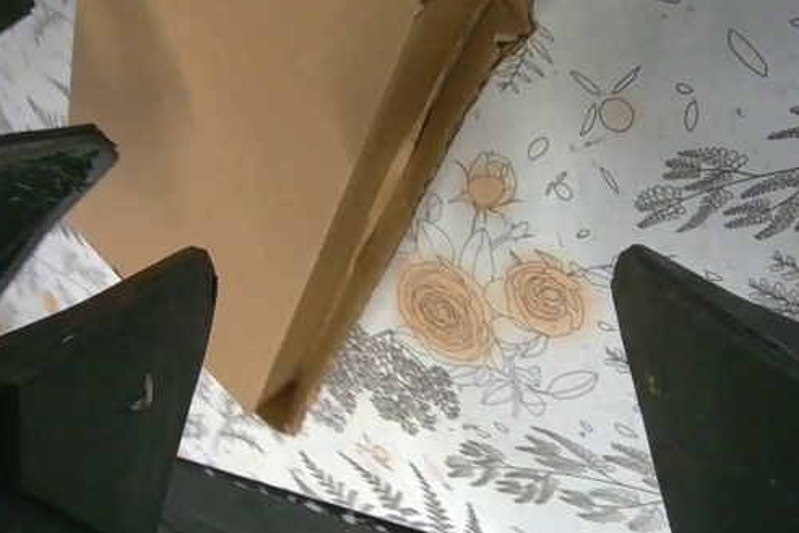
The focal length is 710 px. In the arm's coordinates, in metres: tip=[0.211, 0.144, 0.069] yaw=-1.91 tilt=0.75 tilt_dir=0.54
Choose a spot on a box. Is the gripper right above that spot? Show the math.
Box: pixel (302, 17)
Where the gripper would land: (550, 162)
Offset right in the picture ≈ -0.057 m
Offset up in the picture ≈ 0.040 m
Picture right, in the arm's axes = (cos(yaw), sin(yaw)) = (cos(-1.91), sin(-1.91)) = (-0.333, -0.943)
Picture up, in the arm's axes = (-sin(yaw), cos(yaw)) = (0.943, -0.333)
Move = offset right × picture right + offset up × picture up = -0.057 × (-0.333, -0.943) + 0.040 × (0.943, -0.333) = (0.057, 0.040) m
Target = tip + move = (0.211, 0.144) + (0.057, 0.040) = (0.268, 0.184) m
Length of the move = √(0.057² + 0.040²) = 0.070 m
Lined up (within 0.02 m)? 0.070 ≥ 0.02, so no
